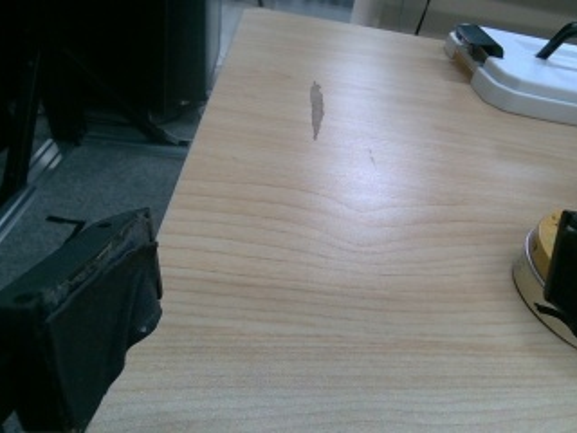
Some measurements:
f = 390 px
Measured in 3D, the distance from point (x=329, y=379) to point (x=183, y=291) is 2.4 inches.
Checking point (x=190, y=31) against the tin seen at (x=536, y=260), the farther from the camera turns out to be point (x=190, y=31).
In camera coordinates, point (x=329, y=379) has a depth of 5.0 inches.
